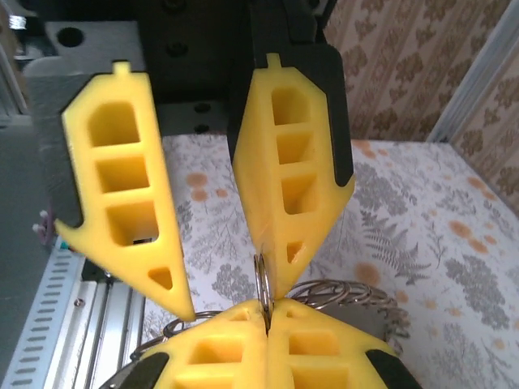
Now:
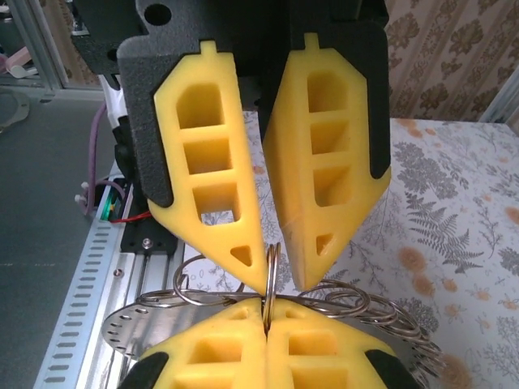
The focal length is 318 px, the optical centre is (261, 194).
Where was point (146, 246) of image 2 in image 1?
[108, 274]
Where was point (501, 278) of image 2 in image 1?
[446, 287]
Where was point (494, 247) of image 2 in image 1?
[440, 258]
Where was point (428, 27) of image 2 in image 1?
[375, 57]
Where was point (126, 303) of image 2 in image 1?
[86, 334]
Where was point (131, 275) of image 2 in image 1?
[93, 304]
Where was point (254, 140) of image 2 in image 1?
[216, 164]
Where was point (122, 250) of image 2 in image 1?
[84, 279]
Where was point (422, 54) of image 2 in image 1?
[372, 82]
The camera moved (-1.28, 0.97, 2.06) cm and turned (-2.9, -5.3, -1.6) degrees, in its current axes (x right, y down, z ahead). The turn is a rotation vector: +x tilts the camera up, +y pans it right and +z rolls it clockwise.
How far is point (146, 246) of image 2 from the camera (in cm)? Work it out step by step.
Match in image 1: (108, 274)
Lens distortion: small
With the camera's turn undone = (108, 274) rotated by (2.9, 5.3, 1.6) degrees = (142, 251)
Disparity in y = 251 - 246 = 5 px, too small to triangulate
Estimated depth: about 41.3 cm
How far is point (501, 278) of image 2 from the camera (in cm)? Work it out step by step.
Match in image 1: (446, 287)
Lens distortion: small
With the camera's turn undone = (446, 287) rotated by (2.9, 5.3, 1.6) degrees = (482, 281)
Disparity in x = 482 - 501 = -19 px
Pixels from centre = 482 - 261 = 221 px
Depth = (focal length * move right - pixels from centre * move ahead) / disparity = (318 * (-1.28) - 221 * 2.06) / (-19) = (-407.04 - 455.26) / (-19) = -862.3 / (-19) = 45.4 cm
